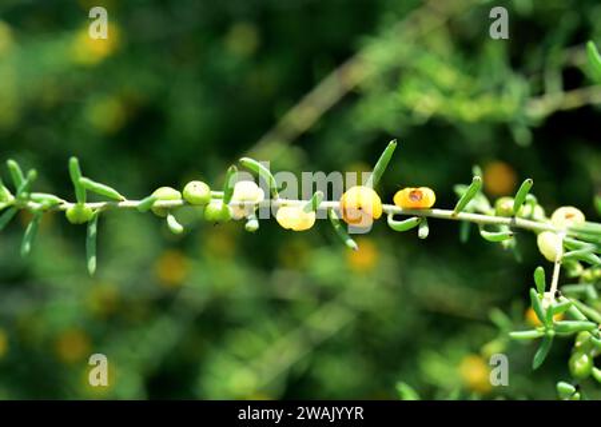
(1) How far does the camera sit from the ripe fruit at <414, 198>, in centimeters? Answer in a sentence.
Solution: The distance from the camera to the ripe fruit at <414, 198> is 16.4cm.
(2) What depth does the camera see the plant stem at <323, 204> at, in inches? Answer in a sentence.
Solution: The range from the camera to the plant stem at <323, 204> is 6.5in.
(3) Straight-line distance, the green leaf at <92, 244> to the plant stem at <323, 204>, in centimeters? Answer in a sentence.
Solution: The green leaf at <92, 244> and the plant stem at <323, 204> are 3.5cm apart.
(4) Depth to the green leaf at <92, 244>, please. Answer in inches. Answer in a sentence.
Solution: The distance between the lens and the green leaf at <92, 244> is 6.7in.
